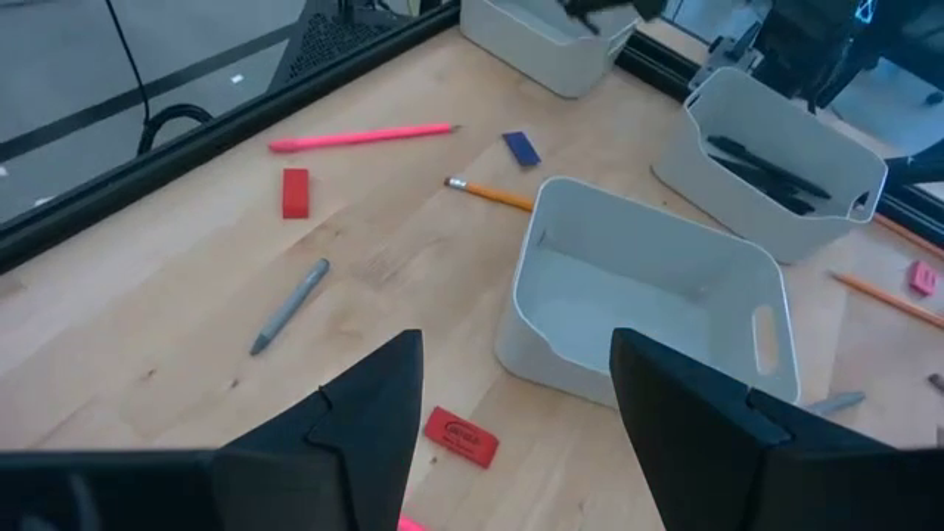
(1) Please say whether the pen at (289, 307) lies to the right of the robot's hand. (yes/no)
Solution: no
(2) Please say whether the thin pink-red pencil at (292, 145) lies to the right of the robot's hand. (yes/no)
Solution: no
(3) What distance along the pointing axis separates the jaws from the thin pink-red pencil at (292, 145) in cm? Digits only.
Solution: 33.9
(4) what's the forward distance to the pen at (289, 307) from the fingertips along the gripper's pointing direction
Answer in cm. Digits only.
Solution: 21.5
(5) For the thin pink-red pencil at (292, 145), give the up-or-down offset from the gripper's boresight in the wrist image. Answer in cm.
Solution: 1.5 up
